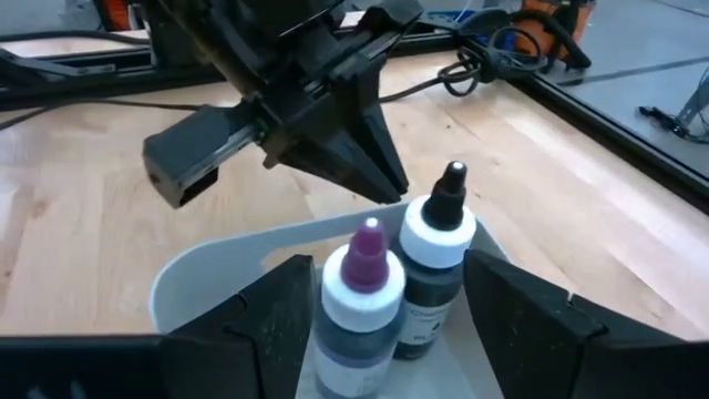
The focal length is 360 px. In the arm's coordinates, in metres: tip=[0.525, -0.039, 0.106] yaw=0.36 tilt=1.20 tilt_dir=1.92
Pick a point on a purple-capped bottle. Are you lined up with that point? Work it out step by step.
Purple-capped bottle: pixel (360, 309)
Going straight down, the gripper lands at: (388, 277)
Error right in the image ~ -0.009 m
Error up in the image ~ -0.007 m
Image right, in the arm's axes = (cos(yaw), sin(yaw)) = (cos(0.36), sin(0.36)) = (0.936, 0.352)
Image up, in the arm's axes = (-sin(yaw), cos(yaw)) = (-0.352, 0.936)
Move = error right * image right + error up * image up = -0.009 * (0.936, 0.352) + (-0.007) * (-0.352, 0.936) = (-0.006, -0.010) m
New position = tip + move = (0.525, -0.039) + (-0.006, -0.010) = (0.519, -0.049) m
Length of the move = sqrt((-0.006)**2 + (-0.010)**2) = 0.012 m
Lined up (within 0.02 m)? 0.012 < 0.02, so yes
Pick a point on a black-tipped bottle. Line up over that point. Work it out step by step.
Black-tipped bottle: pixel (432, 244)
Going straight down, the gripper lands at: (388, 277)
Error right in the image ~ 0.018 m
Error up in the image ~ 0.019 m
Image right, in the arm's axes = (cos(yaw), sin(yaw)) = (cos(0.36), sin(0.36)) = (0.936, 0.352)
Image up, in the arm's axes = (-sin(yaw), cos(yaw)) = (-0.352, 0.936)
Move = error right * image right + error up * image up = 0.018 * (0.936, 0.352) + 0.019 * (-0.352, 0.936) = (0.010, 0.024) m
New position = tip + move = (0.525, -0.039) + (0.010, 0.024) = (0.535, -0.015) m
Length of the move = sqrt(0.010**2 + 0.024**2) = 0.026 m
Lined up to begin with (within 0.02 m)? 0.026 >= 0.02, so no
